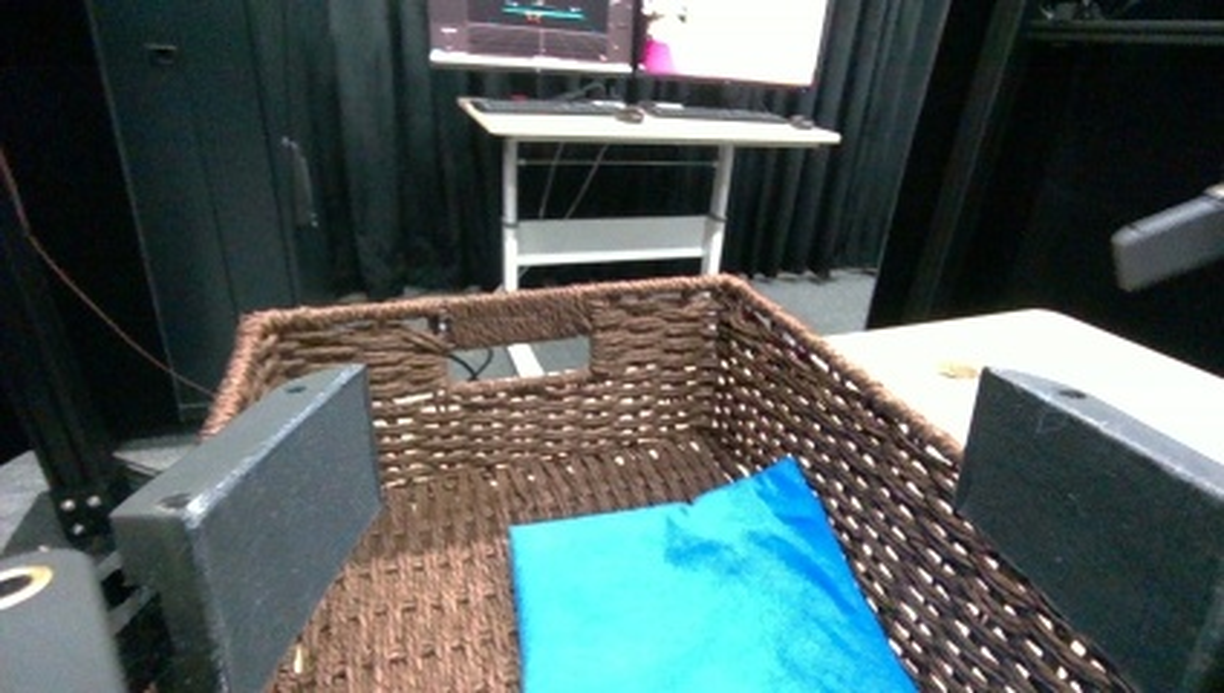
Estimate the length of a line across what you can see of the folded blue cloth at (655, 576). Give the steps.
True span ≈ 15.6 cm
Opposite edges: (515, 576), (853, 576)
Apparent span = 853 - 515 = 338 px
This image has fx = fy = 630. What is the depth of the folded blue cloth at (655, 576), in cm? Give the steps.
Distance from the camera = focal length * true span / apparent span = 630 * 15.6 / 338 = 29.1 cm
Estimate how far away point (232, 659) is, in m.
0.06
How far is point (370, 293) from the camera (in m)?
2.23
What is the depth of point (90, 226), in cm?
109.4
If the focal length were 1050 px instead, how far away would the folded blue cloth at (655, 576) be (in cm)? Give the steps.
Distance from the camera = focal length * true span / apparent span = 1050 * 15.6 / 338 = 48.5 cm
